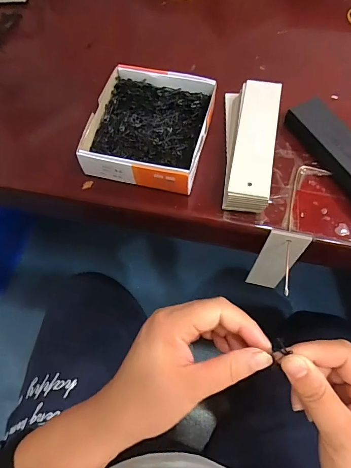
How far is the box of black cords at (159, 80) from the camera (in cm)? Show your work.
Opposite edges: (90, 114), (205, 139)
Actual size ≈ 10.6 cm
Size in the image = √((205 - 90)² + (139 - 114)²) = 118 px
Focal length ≈ 350 px
Depth = focal length × actual size / size in the image = 350 × 10.6 / 118 = 31.4 cm
